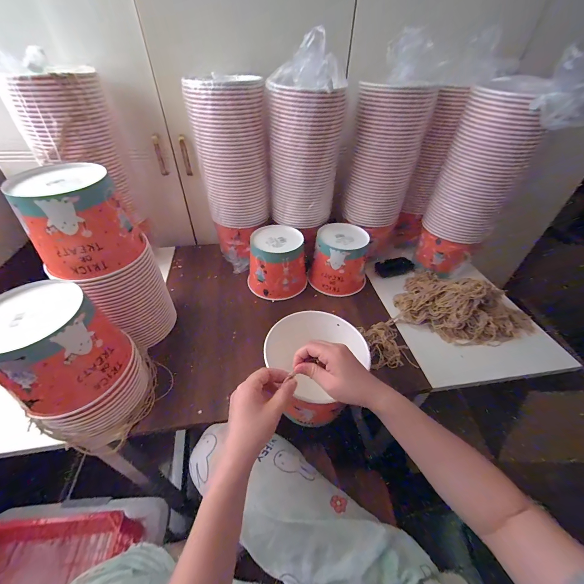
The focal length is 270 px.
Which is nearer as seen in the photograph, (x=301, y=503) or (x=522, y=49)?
(x=301, y=503)

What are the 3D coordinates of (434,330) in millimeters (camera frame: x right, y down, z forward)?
(343, 94, 649)

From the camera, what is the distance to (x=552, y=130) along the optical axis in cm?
55.5

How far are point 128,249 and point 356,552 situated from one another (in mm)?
594

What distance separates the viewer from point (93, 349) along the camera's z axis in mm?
391

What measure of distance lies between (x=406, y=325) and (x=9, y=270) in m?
1.288

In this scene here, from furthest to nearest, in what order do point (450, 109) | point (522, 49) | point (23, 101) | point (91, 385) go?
point (522, 49)
point (450, 109)
point (23, 101)
point (91, 385)

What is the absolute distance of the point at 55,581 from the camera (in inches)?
24.92

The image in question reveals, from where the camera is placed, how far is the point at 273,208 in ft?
2.397

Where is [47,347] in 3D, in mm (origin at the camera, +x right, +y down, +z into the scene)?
(-310, 71, 338)

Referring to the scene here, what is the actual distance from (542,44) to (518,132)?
294mm

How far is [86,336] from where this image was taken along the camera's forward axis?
377 millimetres

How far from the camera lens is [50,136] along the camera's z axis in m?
0.526

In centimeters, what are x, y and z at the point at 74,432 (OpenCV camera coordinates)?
(-35.2, 22.8, 43.2)

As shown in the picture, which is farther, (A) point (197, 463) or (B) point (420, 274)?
(B) point (420, 274)

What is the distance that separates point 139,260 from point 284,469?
447 mm

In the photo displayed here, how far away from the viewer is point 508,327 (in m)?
0.659

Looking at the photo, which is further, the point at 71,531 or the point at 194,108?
the point at 71,531

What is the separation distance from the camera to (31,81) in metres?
0.474

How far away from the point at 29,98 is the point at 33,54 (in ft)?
0.303

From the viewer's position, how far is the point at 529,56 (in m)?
0.668

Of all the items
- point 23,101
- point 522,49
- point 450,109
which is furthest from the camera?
point 522,49

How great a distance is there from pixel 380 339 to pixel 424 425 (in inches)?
10.18
